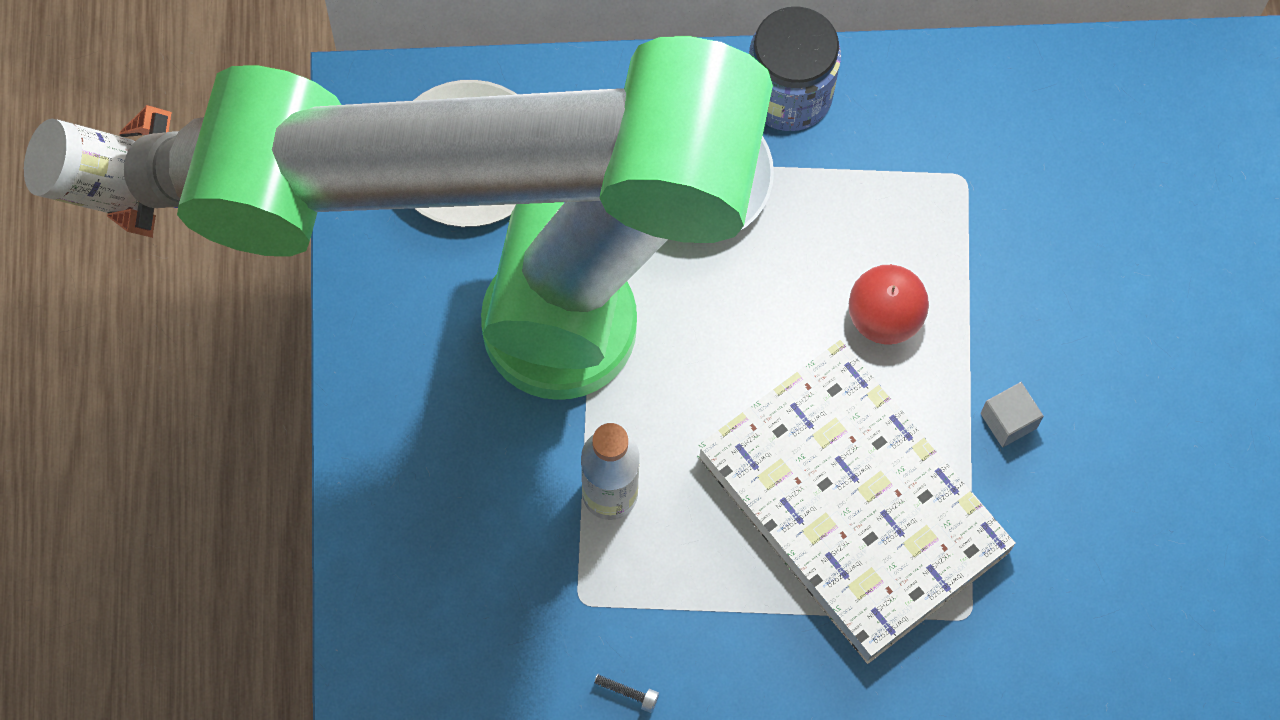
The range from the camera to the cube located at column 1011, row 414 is seven feet.
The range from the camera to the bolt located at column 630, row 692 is seven feet.
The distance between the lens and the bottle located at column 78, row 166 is seven feet.
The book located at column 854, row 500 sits seven feet from the camera.
